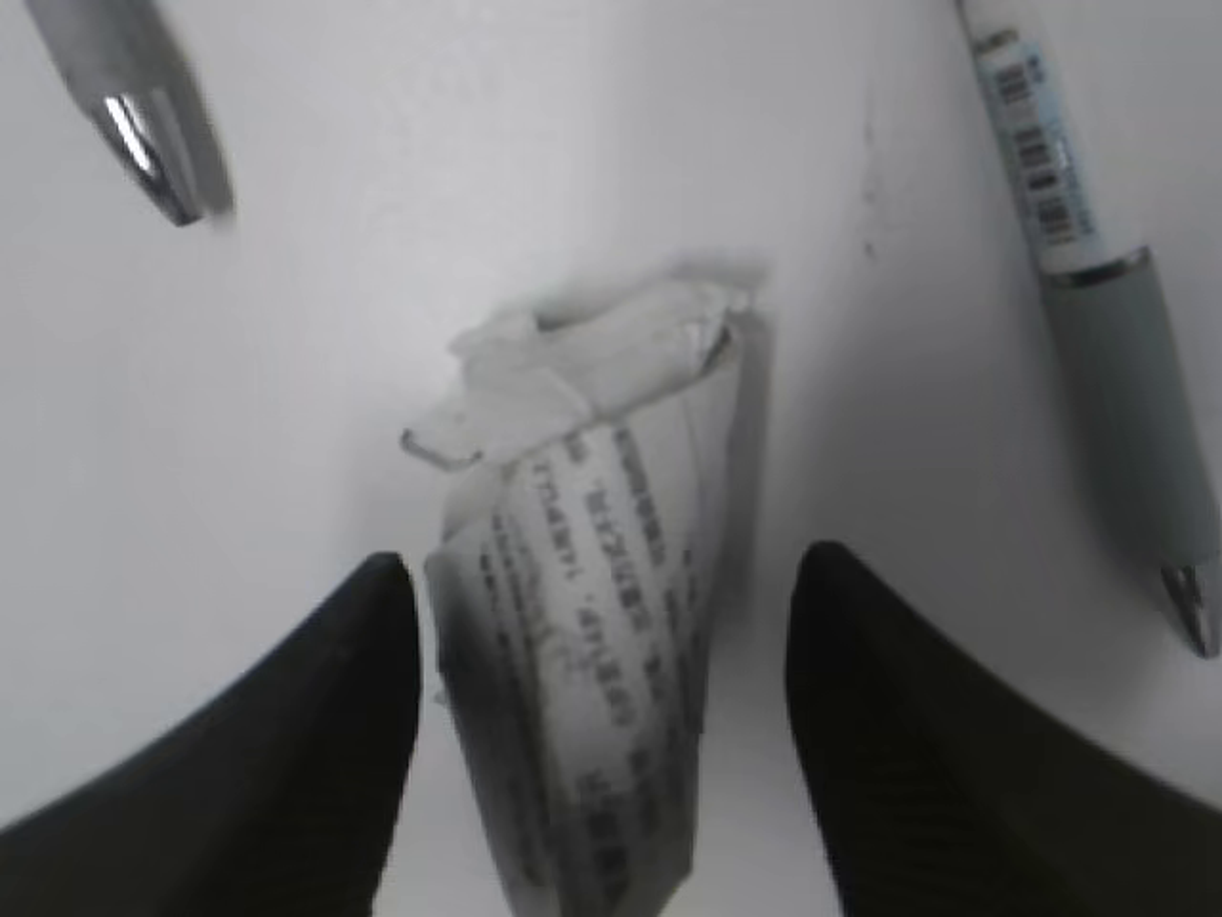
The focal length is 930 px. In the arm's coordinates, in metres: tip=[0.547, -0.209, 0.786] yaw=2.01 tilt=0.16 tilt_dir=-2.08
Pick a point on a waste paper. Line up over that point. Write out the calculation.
Waste paper: at (575, 633)
Where the gripper would land: (605, 619)
Error right in the picture ≈ 0.000 m
Error up in the picture ≈ 0.016 m
Picture right, in the arm's axes = (cos(yaw), sin(yaw)) = (cos(2.01), sin(2.01)) = (-0.425, 0.905)
Picture up, in the arm's axes = (-sin(yaw), cos(yaw)) = (-0.905, -0.425)
Move = error right · picture right + error up · picture up = 0.000 · (-0.425, 0.905) + 0.016 · (-0.905, -0.425) = (-0.014, -0.007) m
Goal = tip + move = (0.547, -0.209) + (-0.014, -0.007) = (0.533, -0.216) m
Length of the move = √((-0.014)² + (-0.007)²) = 0.016 m
Lined up already (within 0.02 m)? 0.016 < 0.02, so yes
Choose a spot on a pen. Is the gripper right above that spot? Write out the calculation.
Pen: at (1079, 287)
Where the gripper would land: (605, 619)
Error right in the picture ≈ 0.054 m
Error up in the picture ≈ 0.043 m
Picture right, in the arm's axes = (cos(yaw), sin(yaw)) = (cos(2.01), sin(2.01)) = (-0.425, 0.905)
Picture up, in the arm's axes = (-sin(yaw), cos(yaw)) = (-0.905, -0.425)
Move = error right · picture right + error up · picture up = 0.054 · (-0.425, 0.905) + 0.043 · (-0.905, -0.425) = (-0.062, 0.031) m
Goal = tip + move = (0.547, -0.209) + (-0.062, 0.031) = (0.485, -0.178) m
Length of the move = √((-0.062)² + 0.031²) = 0.069 m
Lined up (within 0.02 m)? 0.069 ≥ 0.02, so no
